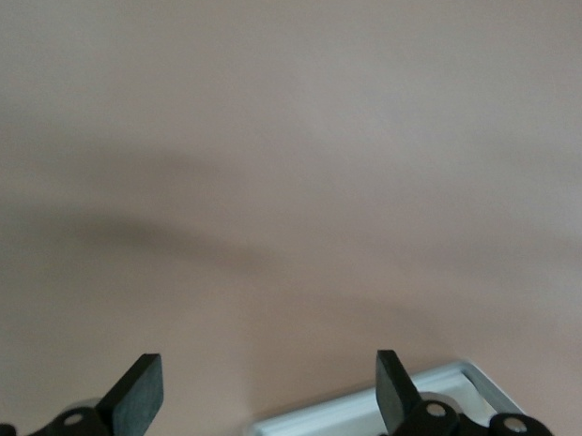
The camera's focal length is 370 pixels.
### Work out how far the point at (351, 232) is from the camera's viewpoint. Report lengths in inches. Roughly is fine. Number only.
15

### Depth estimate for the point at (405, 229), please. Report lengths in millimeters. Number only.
395

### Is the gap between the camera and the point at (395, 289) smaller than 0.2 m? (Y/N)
N

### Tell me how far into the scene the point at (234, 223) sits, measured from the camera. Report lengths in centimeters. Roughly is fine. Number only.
37

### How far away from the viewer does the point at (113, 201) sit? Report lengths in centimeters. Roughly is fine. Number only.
34

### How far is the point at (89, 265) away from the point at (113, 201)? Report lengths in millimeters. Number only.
71

